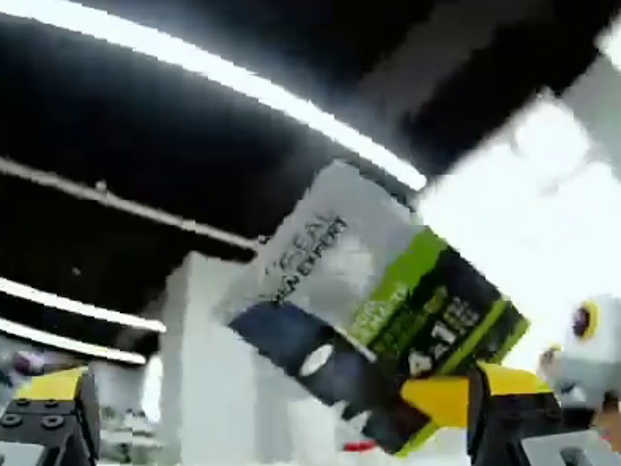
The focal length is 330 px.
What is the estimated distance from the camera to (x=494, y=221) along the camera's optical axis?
2324 mm

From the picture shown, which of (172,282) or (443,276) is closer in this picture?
(443,276)

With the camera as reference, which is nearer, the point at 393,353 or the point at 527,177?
the point at 393,353

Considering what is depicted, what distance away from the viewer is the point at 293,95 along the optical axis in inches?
71.62

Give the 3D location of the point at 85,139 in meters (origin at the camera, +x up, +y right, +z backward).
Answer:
(0.714, -1.705, -2.061)

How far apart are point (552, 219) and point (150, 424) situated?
507.4 centimetres

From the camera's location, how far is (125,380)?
4.230m

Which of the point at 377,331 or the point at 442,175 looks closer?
the point at 377,331

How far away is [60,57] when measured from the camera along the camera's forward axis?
4.949 ft

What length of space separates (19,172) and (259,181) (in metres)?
2.076

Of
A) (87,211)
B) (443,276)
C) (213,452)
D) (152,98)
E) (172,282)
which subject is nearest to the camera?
(443,276)

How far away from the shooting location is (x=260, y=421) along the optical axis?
11.290 ft

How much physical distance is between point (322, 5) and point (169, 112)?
1.270m

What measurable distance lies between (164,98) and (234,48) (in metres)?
0.607

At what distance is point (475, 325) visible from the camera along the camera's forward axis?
0.175 m

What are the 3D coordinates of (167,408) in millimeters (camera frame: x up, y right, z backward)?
(-1602, -1233, -2503)

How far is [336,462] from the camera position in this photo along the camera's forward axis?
28.5cm

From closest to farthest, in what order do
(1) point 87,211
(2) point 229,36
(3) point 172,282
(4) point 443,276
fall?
(4) point 443,276 < (2) point 229,36 < (1) point 87,211 < (3) point 172,282

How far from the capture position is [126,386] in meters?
4.187

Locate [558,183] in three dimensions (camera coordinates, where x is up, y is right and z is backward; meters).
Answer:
(0.337, 1.860, -1.957)

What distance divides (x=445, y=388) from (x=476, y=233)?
2.574 meters

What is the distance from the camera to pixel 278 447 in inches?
121.28

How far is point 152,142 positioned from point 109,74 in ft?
2.108
